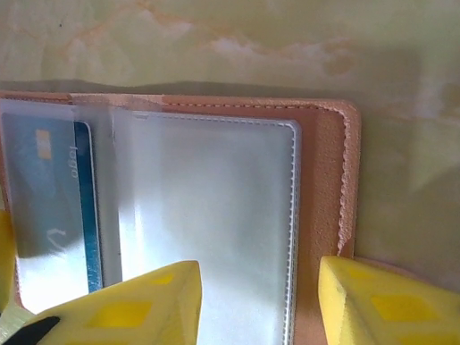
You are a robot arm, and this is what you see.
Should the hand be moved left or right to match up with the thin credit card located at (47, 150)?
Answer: left
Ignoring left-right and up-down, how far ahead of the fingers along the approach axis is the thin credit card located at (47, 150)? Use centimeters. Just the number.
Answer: 4.9
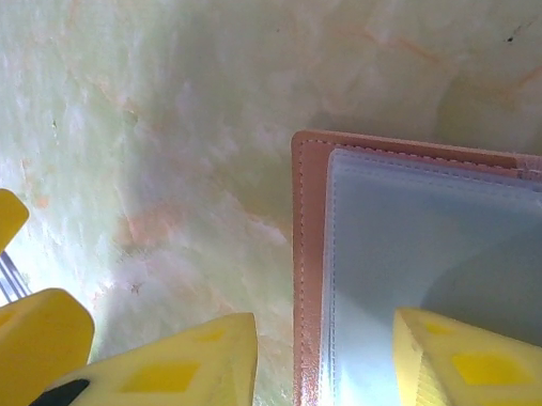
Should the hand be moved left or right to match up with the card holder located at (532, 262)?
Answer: right
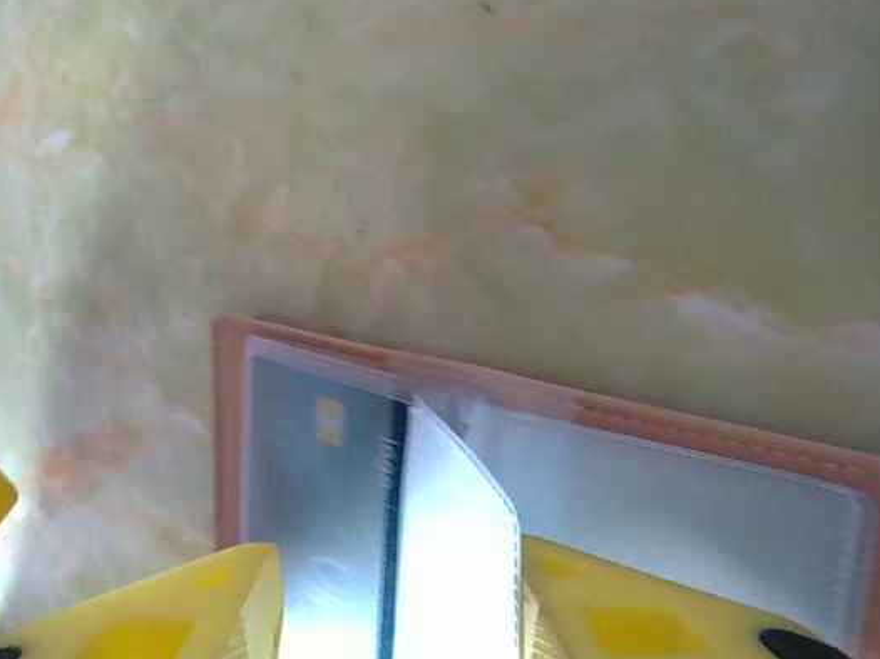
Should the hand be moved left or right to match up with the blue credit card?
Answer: left
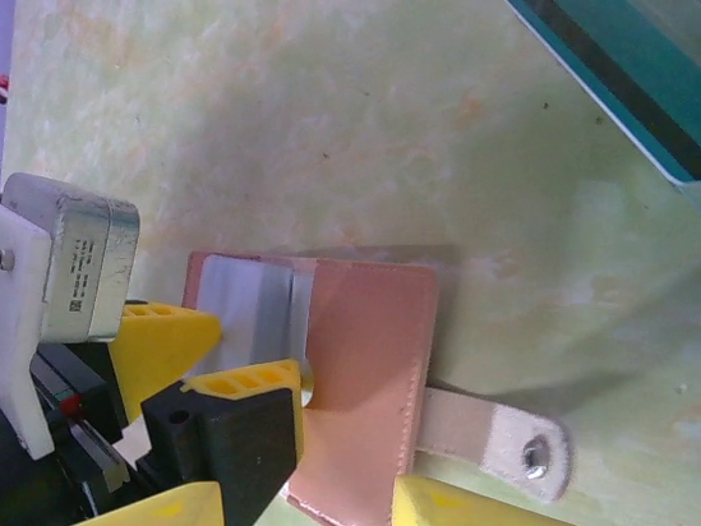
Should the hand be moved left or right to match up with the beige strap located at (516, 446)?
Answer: right
